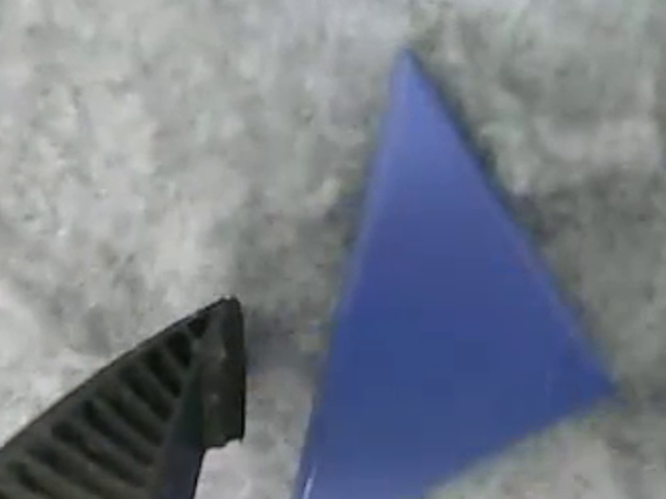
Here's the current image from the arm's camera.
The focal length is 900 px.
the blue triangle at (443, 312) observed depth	11.3 cm
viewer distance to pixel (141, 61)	11.1 cm
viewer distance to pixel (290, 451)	12.3 cm
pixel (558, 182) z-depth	11.2 cm
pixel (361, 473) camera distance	11.9 cm
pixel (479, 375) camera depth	11.5 cm
